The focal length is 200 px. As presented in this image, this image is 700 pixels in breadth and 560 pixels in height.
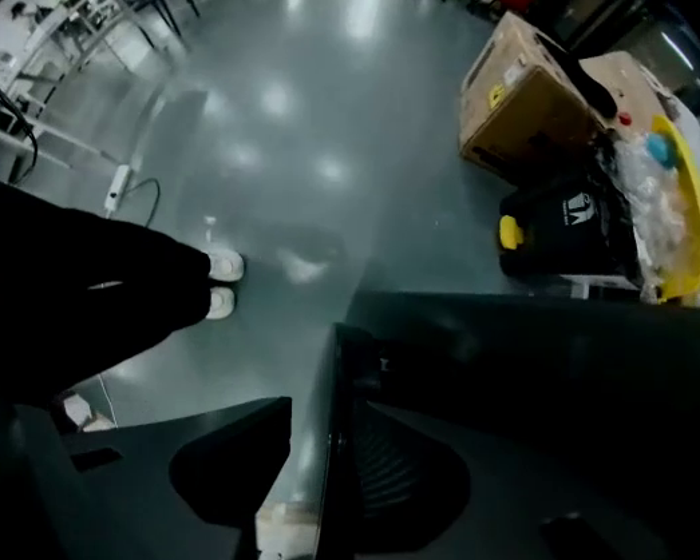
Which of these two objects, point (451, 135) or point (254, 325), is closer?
point (254, 325)

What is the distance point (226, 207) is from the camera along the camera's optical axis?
26.20 inches

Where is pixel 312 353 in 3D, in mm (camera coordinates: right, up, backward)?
(-129, -259, -675)

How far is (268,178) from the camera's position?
682 millimetres

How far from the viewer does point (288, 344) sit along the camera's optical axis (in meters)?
0.668

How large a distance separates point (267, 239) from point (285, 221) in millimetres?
93

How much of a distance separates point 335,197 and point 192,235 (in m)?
0.568

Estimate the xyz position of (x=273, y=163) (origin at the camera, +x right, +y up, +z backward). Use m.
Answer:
(-0.274, 0.444, -0.686)

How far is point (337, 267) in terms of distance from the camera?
2.277ft

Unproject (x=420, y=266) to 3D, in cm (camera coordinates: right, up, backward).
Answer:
(25.7, 5.1, -72.9)

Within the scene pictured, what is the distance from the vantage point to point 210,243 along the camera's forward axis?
0.656 metres

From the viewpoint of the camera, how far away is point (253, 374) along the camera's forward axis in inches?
25.66

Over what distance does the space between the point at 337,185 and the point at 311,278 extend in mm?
350

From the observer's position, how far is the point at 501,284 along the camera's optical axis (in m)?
0.772

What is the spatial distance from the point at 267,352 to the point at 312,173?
673 mm

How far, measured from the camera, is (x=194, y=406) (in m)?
0.619

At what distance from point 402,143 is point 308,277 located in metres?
0.640

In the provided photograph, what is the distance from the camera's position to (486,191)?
30.62 inches

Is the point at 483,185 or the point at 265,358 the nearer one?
the point at 265,358

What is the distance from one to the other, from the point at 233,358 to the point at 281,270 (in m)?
0.384
